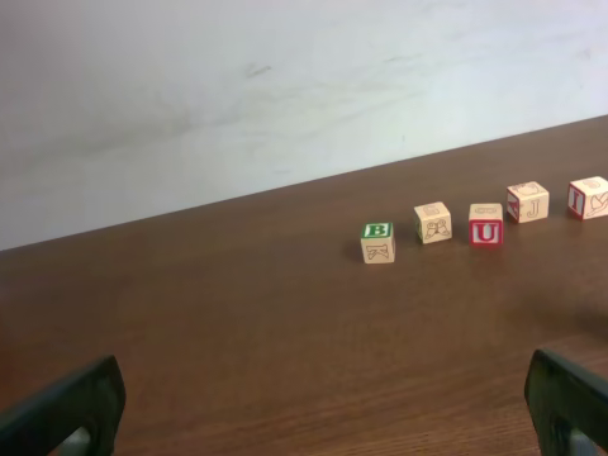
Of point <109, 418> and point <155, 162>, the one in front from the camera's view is point <109, 418>.
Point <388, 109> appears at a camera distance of 58 cm.
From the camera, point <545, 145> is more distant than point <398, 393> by 27 cm.
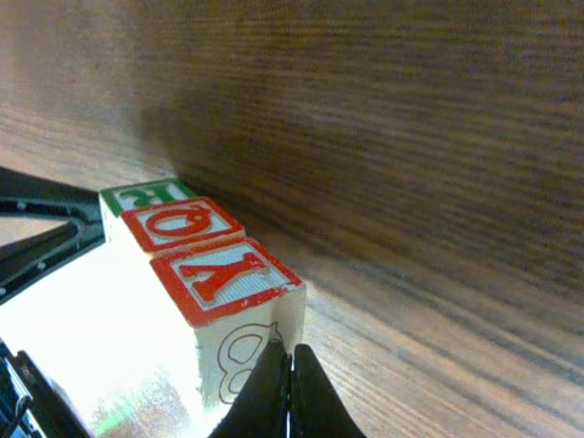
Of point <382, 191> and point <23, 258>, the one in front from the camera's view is point <382, 191>.
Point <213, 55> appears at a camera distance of 13 cm.
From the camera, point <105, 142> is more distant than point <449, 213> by 10 cm.
